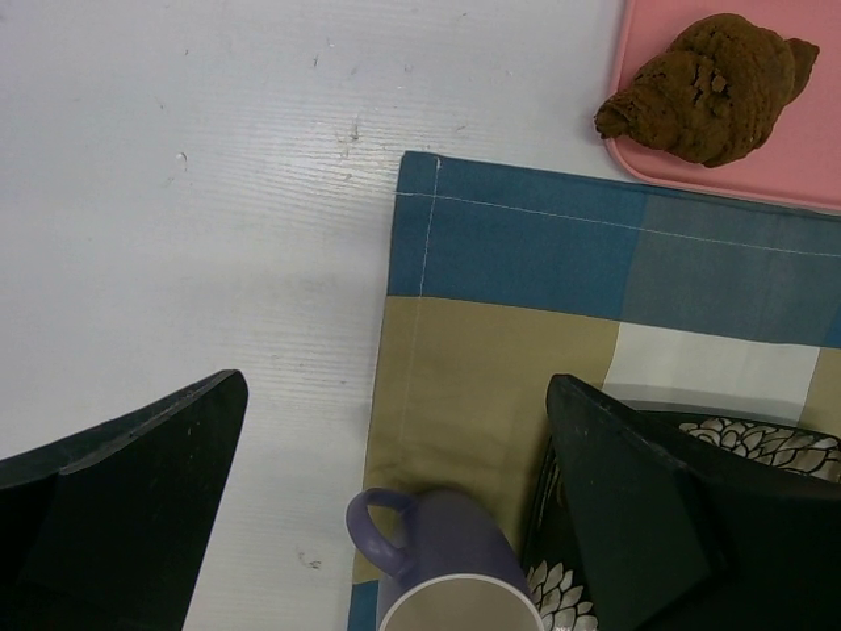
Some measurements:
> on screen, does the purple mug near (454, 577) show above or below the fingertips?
Below
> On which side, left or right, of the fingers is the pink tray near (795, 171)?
Right
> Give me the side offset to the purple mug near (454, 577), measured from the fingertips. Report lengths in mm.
Right by 24 mm
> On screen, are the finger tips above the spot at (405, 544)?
Yep
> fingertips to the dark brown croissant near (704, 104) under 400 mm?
Yep
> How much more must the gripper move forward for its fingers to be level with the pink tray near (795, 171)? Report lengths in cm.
17.7 cm
